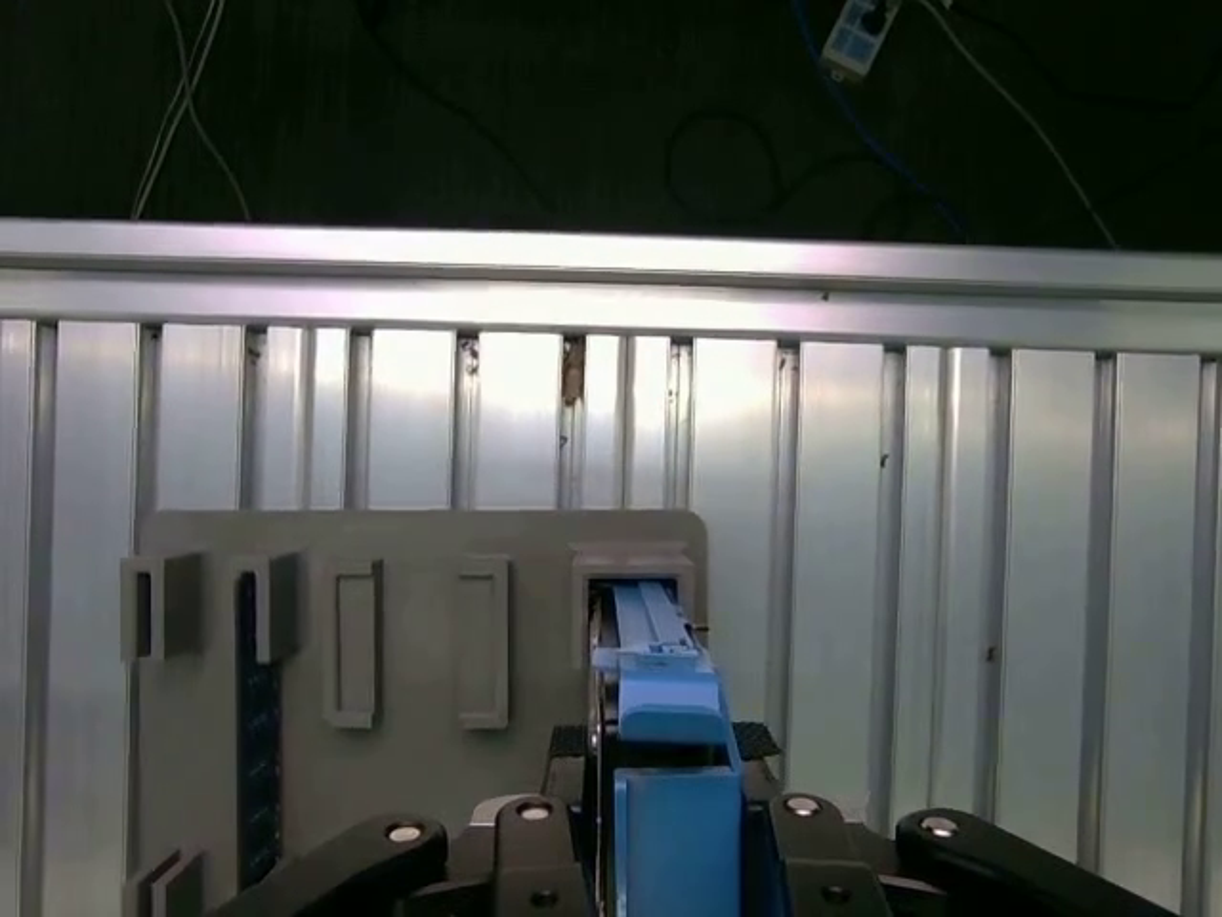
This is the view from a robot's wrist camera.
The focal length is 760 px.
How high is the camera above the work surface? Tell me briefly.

The lens's height over the work surface is 28.2 cm.

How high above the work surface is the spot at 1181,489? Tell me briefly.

Relative to the work surface, the height of the spot at 1181,489 is 0.0 cm.

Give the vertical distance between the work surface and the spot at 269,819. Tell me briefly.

Measured up from the work surface, the spot at 269,819 is at 1.6 cm.

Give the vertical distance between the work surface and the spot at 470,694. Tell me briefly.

The spot at 470,694 is 1.5 cm above the work surface.

